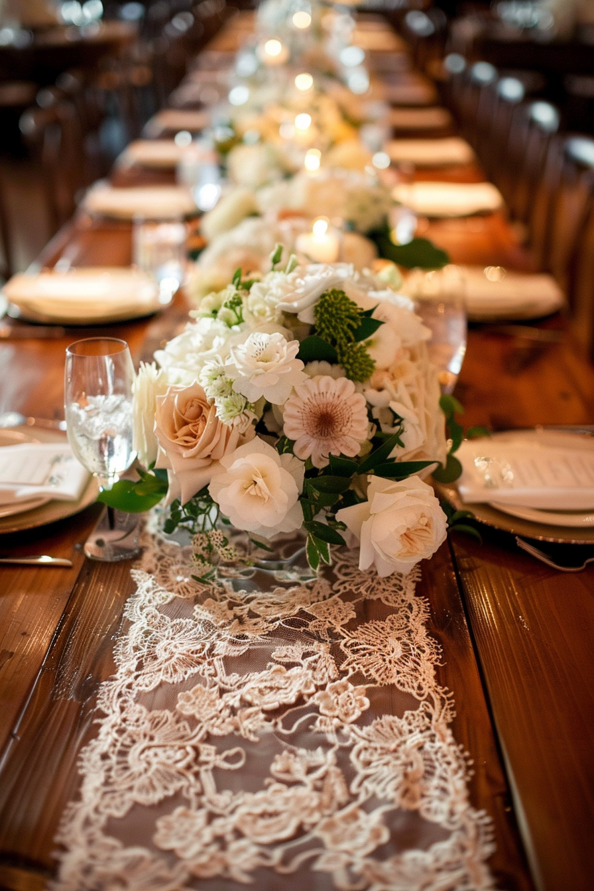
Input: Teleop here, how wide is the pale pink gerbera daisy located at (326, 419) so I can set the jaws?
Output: 69mm
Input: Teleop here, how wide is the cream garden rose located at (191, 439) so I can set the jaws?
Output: 87mm
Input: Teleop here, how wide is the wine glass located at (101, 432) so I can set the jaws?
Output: 57mm
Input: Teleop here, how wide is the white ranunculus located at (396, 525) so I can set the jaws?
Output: 77mm
